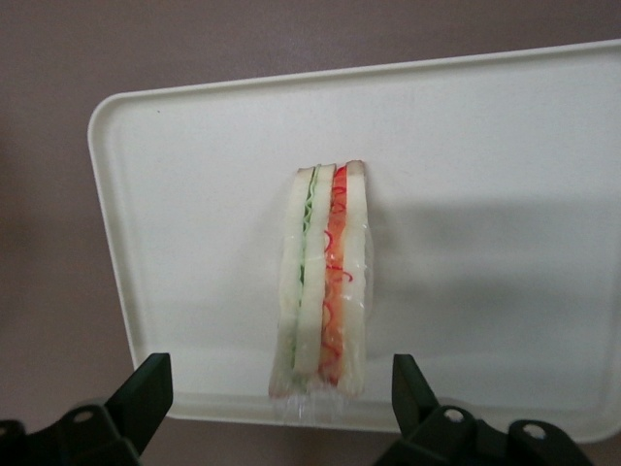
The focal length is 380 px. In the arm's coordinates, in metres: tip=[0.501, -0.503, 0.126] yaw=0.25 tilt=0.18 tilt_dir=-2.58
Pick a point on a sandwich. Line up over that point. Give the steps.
Sandwich: pixel (326, 282)
Spot straight below the gripper: (299, 326)
Gap right in the picture ≈ 0.013 m
Gap up in the picture ≈ 0.022 m
Picture right, in the arm's axes = (cos(yaw), sin(yaw)) = (cos(0.25), sin(0.25)) = (0.969, 0.247)
Picture up, in the arm's axes = (-sin(yaw), cos(yaw)) = (-0.247, 0.969)
Move = gap right × picture right + gap up × picture up = 0.013 × (0.969, 0.247) + 0.022 × (-0.247, 0.969) = (0.007, 0.025) m
Target = tip + move = (0.501, -0.503) + (0.007, 0.025) = (0.508, -0.478) m
Length of the move = √(0.007² + 0.025²) = 0.026 m
Lined up before moving (within 0.02 m)? 0.026 ≥ 0.02, so no
